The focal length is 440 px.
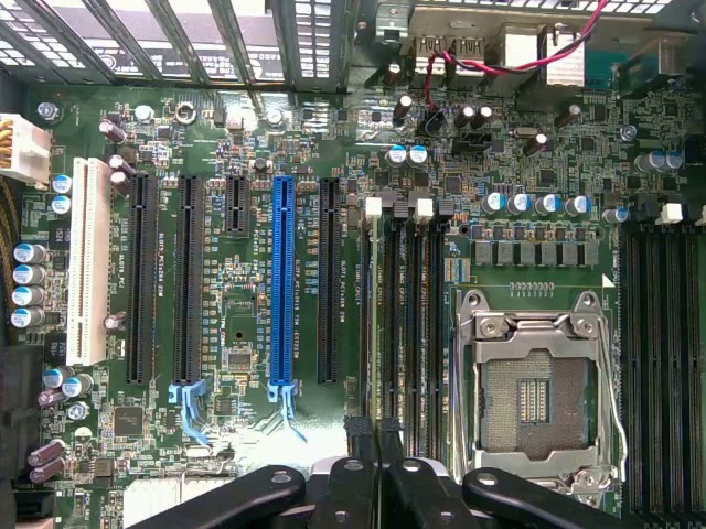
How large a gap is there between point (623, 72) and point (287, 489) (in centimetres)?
23.5

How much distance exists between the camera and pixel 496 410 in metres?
0.199

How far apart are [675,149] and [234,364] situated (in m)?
0.238

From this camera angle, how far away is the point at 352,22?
0.152 m

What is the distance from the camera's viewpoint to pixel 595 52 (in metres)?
0.197

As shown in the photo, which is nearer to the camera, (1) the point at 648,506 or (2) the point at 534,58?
(2) the point at 534,58

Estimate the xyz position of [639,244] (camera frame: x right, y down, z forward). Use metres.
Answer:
(0.138, -0.012, 0.207)

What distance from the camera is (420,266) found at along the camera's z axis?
0.660 ft

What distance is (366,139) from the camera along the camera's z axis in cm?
20.3

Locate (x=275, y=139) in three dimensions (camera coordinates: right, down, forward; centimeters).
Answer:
(-3.6, -6.0, 20.0)

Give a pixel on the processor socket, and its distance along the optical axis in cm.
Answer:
(536, 387), 20.1 cm

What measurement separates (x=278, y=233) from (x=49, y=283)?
0.104 m

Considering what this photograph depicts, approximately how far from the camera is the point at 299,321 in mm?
197

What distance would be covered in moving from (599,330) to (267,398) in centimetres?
15.7

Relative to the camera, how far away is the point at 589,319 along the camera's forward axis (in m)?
0.202

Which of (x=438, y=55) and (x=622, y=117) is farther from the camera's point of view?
(x=622, y=117)

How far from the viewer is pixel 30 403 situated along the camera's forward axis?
6.98 inches
